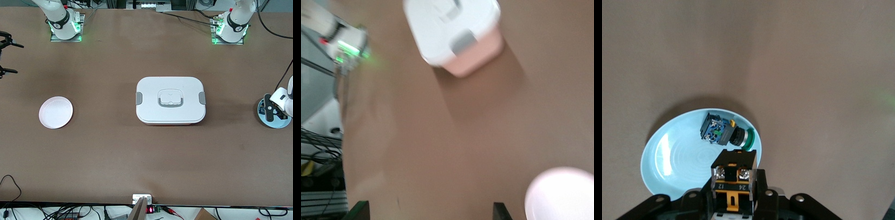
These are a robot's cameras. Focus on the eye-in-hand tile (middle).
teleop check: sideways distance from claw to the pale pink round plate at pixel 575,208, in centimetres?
right 29.9 cm
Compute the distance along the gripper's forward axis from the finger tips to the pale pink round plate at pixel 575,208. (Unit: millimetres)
280 mm
